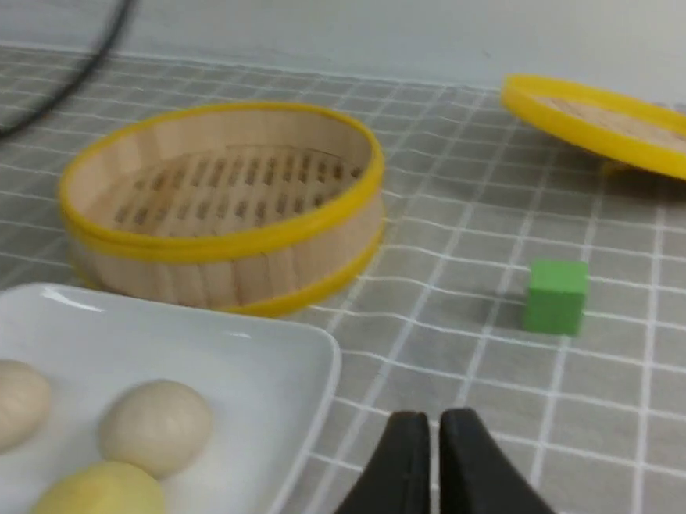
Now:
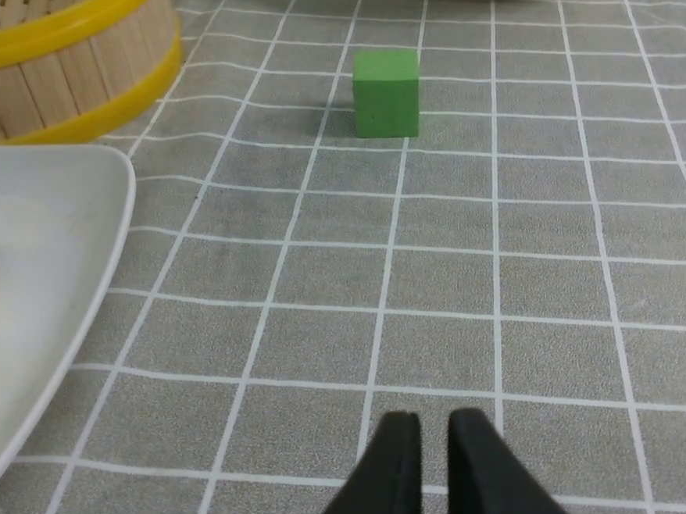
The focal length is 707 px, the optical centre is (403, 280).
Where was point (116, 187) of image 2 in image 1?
[322, 363]
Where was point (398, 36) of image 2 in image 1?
[570, 233]
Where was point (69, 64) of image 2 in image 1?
[298, 253]
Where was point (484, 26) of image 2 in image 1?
[651, 231]
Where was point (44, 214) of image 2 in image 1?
[264, 376]
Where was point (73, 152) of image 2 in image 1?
[293, 328]
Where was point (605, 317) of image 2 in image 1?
out of view
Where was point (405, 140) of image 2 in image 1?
[566, 339]
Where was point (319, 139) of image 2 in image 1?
[490, 329]
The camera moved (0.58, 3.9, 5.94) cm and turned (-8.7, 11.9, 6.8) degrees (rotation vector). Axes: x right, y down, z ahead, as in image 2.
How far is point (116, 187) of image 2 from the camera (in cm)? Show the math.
In image 1: (322, 363)
Lens distortion: small
Corrected for the turn = (322, 363) rotated by (8.7, -11.9, -6.8) degrees = (173, 275)
Parallax in y = 275 - 187 = 88 px
Pixels from centre = 275 - 280 = -5 px
Depth = (focal length × move down - pixels from centre × move ahead) / parallax = (707 × 3.9 - (-5) × 5.94) / 88 = (2757.3 - (-29.7)) / 88 = 2787 / 88 = 31.7 cm
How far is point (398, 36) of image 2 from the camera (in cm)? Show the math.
In image 1: (570, 233)
Lens distortion: small
Corrected for the turn = (570, 233) rotated by (8.7, -11.9, -6.8) degrees = (409, 115)
Parallax in y = 115 - 36 = 79 px
Pixels from centre = 115 - 280 = -165 px
Depth = (focal length × move down - pixels from centre × move ahead) / parallax = (707 × 3.9 - (-165) × 5.94) / 79 = (2757.3 - (-980.1)) / 79 = 3737.4 / 79 = 47.3 cm
